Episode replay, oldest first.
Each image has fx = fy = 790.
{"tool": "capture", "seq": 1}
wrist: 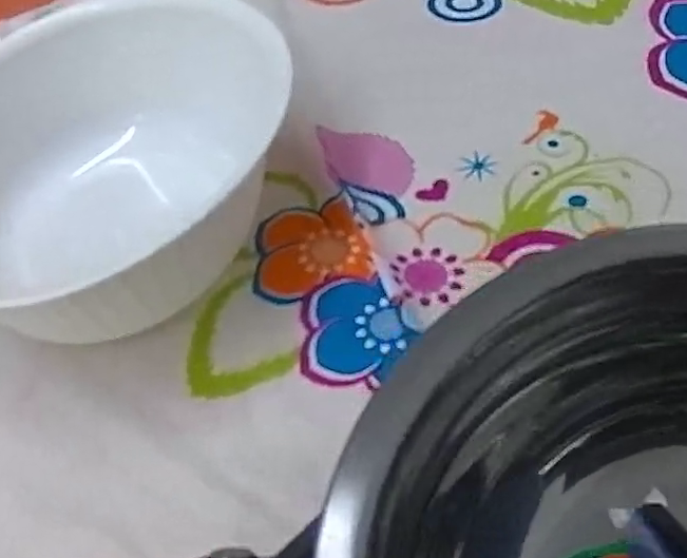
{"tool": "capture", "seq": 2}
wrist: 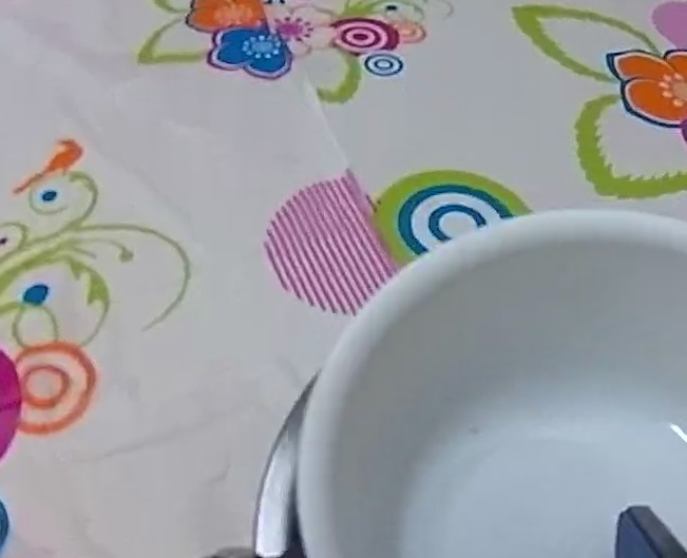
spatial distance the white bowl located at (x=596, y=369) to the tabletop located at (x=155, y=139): 186 millimetres
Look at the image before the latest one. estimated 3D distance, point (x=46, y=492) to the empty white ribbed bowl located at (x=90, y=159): 108 millimetres
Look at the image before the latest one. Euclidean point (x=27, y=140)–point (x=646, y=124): 191 millimetres
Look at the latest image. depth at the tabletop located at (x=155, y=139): 278 millimetres
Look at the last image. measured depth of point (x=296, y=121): 289 millimetres
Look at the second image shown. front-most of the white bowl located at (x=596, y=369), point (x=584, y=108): the white bowl located at (x=596, y=369)
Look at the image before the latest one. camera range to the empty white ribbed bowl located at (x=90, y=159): 242 millimetres
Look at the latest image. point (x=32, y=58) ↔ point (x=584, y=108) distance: 234 millimetres
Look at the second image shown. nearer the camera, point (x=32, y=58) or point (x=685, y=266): point (x=685, y=266)
